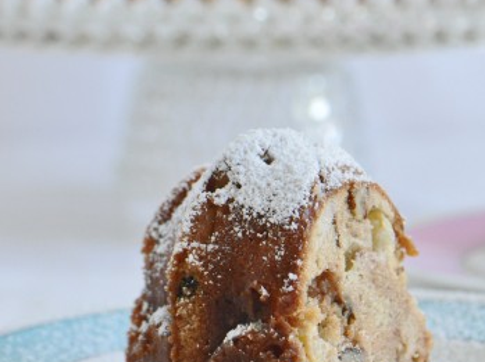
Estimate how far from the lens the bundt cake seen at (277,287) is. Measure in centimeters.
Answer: 75.0 cm.
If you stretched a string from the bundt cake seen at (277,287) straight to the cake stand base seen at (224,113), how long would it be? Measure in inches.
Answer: 20.8 in.
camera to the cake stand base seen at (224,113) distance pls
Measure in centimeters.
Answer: 127.6 cm.
